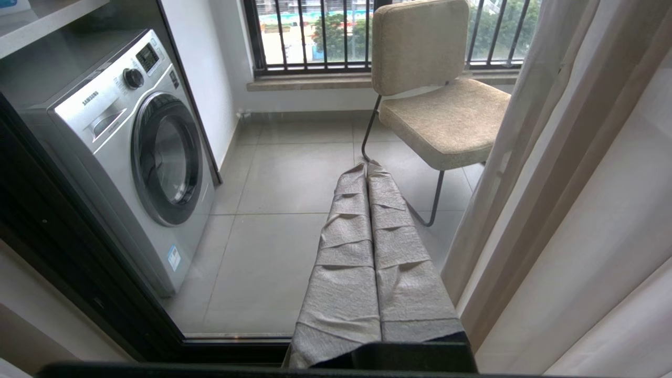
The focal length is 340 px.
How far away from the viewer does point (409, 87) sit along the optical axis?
1.459m

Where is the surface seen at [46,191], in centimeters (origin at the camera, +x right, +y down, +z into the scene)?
(-53.8, -0.1, 60.3)

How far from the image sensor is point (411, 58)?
4.582 feet

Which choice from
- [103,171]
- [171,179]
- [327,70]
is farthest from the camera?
[327,70]

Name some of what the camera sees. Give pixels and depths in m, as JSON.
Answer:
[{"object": "washing machine", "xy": [132, 158], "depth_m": 0.904}, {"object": "chair", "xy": [436, 115], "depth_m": 1.331}]

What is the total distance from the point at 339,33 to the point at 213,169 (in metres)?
0.904

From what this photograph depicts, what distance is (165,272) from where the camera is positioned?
1.042 m

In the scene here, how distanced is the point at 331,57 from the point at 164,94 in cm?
94.2

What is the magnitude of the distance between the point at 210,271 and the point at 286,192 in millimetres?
456

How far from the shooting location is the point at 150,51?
1.020 meters

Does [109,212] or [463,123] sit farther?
[463,123]

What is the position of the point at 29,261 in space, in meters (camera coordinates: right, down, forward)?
(-0.631, 0.139, 0.670)

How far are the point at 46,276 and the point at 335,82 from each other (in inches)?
54.45

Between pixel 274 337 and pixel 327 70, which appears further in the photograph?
pixel 327 70

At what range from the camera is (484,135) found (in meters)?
1.214

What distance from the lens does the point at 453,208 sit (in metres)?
1.411

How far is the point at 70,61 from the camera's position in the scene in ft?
2.856

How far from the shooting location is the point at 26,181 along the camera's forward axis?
1.907 ft
